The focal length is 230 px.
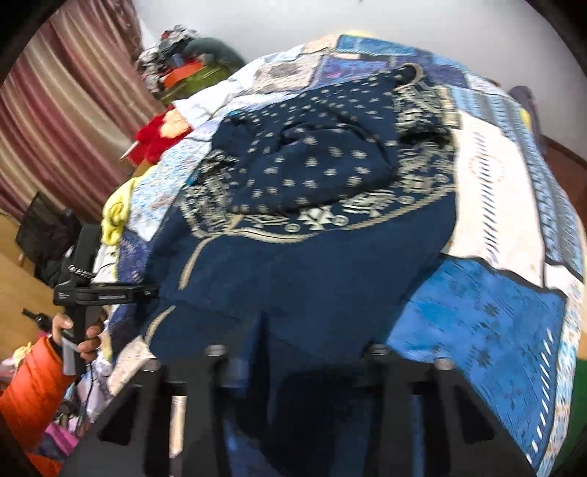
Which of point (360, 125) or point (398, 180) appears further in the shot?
point (360, 125)

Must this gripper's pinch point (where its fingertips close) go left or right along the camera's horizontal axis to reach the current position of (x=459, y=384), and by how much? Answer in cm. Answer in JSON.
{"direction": "right", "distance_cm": 5.6}

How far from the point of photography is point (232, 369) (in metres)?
0.07

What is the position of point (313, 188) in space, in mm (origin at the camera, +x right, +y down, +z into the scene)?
(18, -59, 221)

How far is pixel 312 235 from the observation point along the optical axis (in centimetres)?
19.8

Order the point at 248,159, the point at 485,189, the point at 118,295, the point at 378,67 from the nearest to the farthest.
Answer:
the point at 485,189 < the point at 118,295 < the point at 248,159 < the point at 378,67

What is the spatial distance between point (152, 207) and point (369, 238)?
1.329 feet

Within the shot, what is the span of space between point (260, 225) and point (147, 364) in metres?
0.18

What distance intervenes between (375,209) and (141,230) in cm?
41.9

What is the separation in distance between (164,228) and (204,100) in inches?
21.18

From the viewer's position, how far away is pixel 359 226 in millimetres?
191

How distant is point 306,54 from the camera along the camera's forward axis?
21.78 inches

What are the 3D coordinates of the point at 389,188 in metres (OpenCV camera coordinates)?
(0.095, -0.059, 0.210)

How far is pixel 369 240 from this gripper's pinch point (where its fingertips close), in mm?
79

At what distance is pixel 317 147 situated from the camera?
225 mm

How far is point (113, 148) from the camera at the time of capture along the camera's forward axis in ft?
3.85

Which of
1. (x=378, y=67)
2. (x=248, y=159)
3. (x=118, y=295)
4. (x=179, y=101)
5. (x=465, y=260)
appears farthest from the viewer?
(x=179, y=101)

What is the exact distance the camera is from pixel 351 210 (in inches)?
8.24

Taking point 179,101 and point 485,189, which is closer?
point 485,189

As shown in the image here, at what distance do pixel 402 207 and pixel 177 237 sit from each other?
333mm

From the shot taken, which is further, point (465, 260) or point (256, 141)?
point (256, 141)

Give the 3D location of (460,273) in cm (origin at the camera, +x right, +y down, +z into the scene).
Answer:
(11.3, 1.9, 12.4)

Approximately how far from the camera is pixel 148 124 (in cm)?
59.0

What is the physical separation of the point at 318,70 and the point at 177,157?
1.513ft

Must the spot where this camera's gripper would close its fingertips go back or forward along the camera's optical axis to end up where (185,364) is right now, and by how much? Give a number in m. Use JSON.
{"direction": "back", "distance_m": 0.059}

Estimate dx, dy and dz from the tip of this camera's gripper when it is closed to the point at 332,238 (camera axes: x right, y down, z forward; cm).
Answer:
(2.9, -4.3, 5.1)

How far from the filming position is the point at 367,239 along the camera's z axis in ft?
0.55
